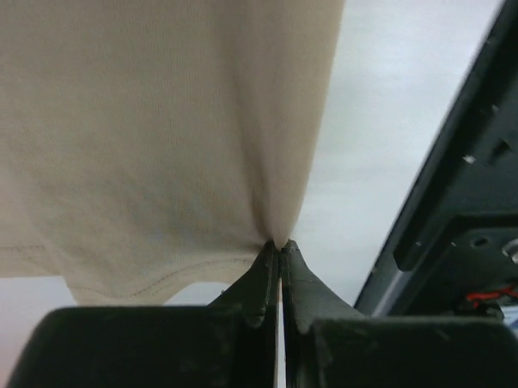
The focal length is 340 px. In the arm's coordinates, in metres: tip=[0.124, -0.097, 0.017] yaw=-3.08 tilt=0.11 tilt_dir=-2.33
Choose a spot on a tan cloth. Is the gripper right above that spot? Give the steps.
Tan cloth: at (161, 120)
Where the gripper would land: (280, 235)
Gap right in the picture ~ -0.037 m
Gap up in the picture ~ 0.063 m
Picture right, in the arm's axes = (cos(yaw), sin(yaw)) = (cos(-3.08), sin(-3.08)) = (-0.998, -0.062)
Picture up, in the arm's axes = (-sin(yaw), cos(yaw)) = (0.062, -0.998)
Move = gap right * picture right + gap up * picture up = -0.037 * (-0.998, -0.062) + 0.063 * (0.062, -0.998) = (0.041, -0.061) m
Target = tip + move = (0.124, -0.097) + (0.041, -0.061) = (0.165, -0.158) m
Length of the move = sqrt(0.041**2 + (-0.061)**2) = 0.073 m
Lined up (within 0.02 m)? 0.073 >= 0.02, so no
